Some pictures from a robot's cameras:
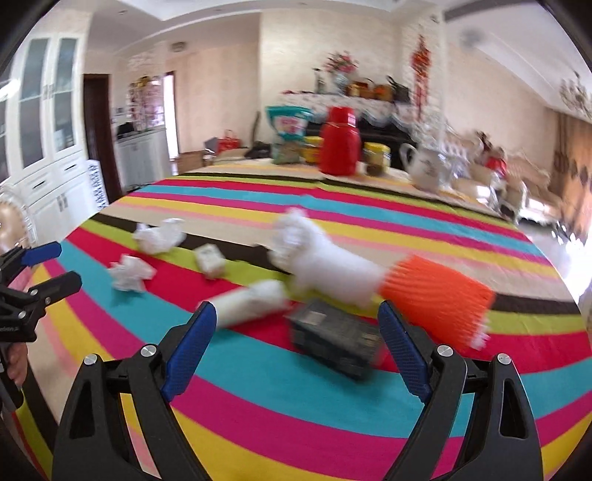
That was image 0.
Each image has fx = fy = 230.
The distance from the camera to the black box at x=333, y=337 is 17cm.
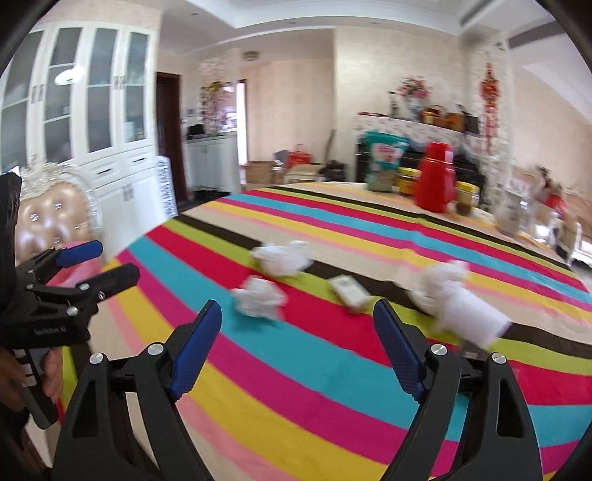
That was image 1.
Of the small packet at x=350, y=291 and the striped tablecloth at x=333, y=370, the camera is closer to the striped tablecloth.
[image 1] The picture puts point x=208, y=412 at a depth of 16cm.
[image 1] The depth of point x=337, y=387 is 19cm.
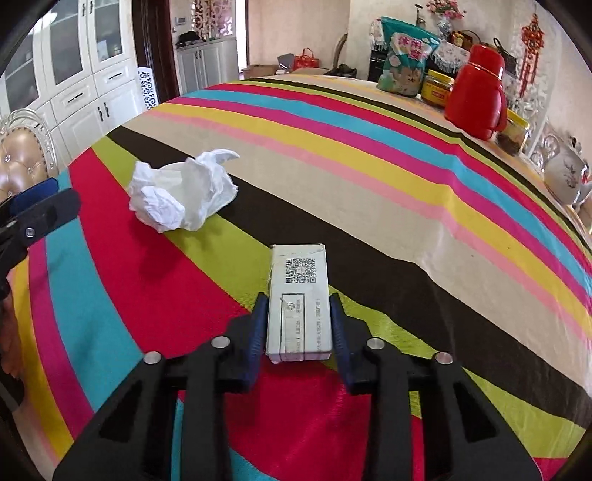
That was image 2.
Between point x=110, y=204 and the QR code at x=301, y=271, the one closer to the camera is the QR code at x=301, y=271.
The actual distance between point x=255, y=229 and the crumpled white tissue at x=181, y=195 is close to 6cm.
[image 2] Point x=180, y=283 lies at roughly 13cm from the camera.
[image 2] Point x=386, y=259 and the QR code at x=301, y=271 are 6cm apart.
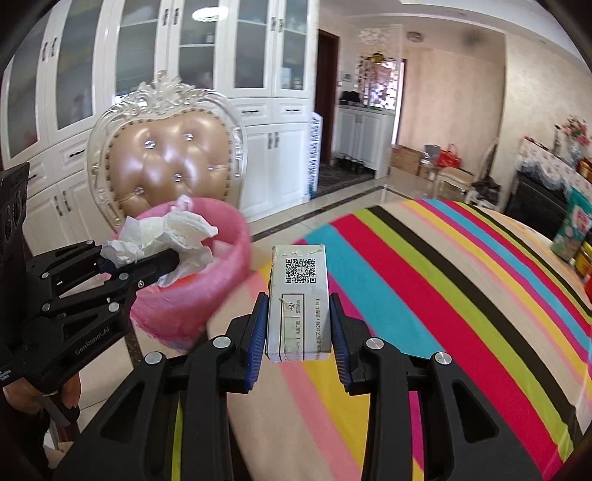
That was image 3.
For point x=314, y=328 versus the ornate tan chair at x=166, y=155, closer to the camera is point x=314, y=328.
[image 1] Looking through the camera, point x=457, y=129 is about 183cm away.
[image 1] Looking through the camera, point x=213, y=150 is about 301cm away.
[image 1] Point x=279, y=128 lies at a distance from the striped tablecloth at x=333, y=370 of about 433cm.
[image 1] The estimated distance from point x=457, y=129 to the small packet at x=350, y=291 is 264cm.
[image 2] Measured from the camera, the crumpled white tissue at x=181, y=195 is 14cm away.
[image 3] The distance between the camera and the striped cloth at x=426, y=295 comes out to 28cm.
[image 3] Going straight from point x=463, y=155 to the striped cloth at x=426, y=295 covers 391cm.
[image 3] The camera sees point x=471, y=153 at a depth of 268cm.
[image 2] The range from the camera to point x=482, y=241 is 16cm.
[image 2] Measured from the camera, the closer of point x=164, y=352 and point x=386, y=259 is point x=164, y=352.
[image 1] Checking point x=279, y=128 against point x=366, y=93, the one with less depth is point x=366, y=93.
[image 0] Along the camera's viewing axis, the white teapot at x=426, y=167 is 59cm out.
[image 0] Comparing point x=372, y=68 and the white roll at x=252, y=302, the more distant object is point x=372, y=68.
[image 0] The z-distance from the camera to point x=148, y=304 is 24cm.
